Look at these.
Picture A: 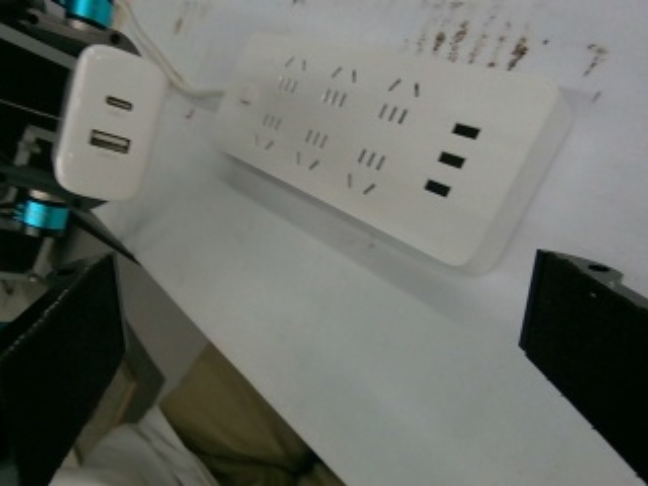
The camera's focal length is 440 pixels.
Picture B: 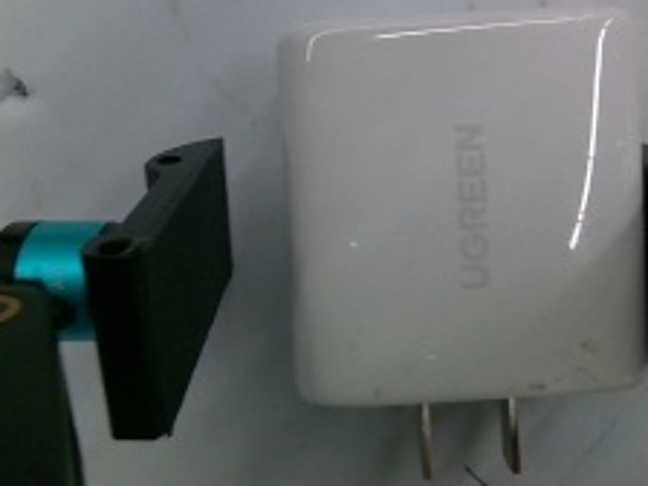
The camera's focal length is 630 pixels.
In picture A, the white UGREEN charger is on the left.
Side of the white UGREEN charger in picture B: right.
